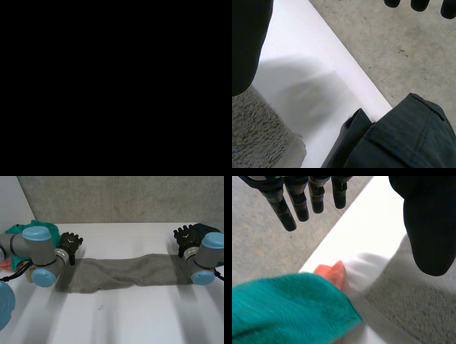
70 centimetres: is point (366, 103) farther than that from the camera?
No.
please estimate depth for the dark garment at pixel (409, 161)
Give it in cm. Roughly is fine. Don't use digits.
Fourteen centimetres.
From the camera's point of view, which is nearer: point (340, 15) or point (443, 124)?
Point (443, 124).
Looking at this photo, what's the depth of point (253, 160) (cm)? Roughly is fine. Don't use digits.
Fourteen centimetres.
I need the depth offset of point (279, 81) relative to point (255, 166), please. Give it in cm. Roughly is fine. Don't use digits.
Seven centimetres.
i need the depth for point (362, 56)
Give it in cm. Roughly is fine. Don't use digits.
Fifty-two centimetres.
